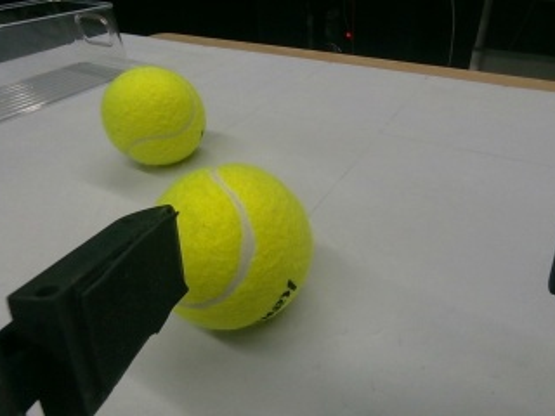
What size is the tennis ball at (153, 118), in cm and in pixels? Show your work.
Physical size ~ 6.2 cm
Edge pixels: (153, 66), (153, 163)
Size in the image = 163 - 66 = 97 px
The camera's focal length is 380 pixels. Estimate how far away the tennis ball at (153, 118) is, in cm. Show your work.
Distance from the camera = focal length * physical size / size in the image = 380 * 6.2 / 97 = 24.3 cm
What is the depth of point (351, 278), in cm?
18.4
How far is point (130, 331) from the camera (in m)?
0.069
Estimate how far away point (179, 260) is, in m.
0.086
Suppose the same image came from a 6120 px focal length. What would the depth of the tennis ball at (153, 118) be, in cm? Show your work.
Distance from the camera = focal length * physical size / size in the image = 6120 * 6.2 / 97 = 391.2 cm
